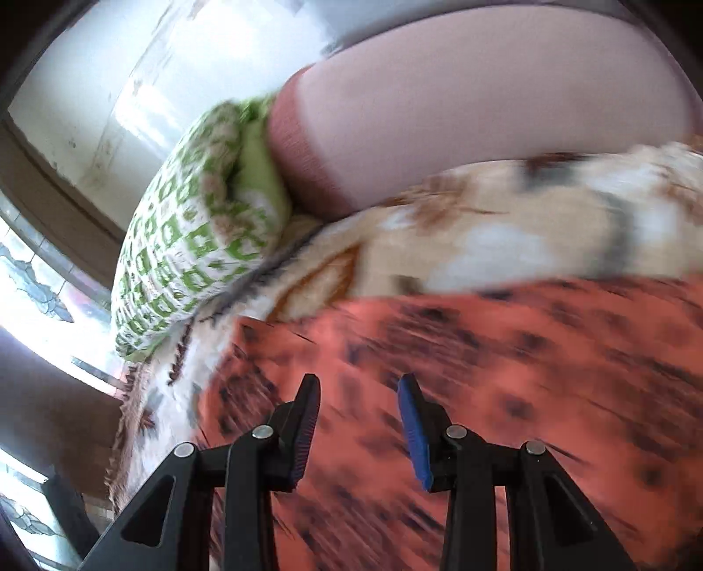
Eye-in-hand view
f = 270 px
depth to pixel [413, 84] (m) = 0.244
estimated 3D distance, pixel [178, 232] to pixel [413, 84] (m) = 0.368
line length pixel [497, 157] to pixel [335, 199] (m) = 0.237
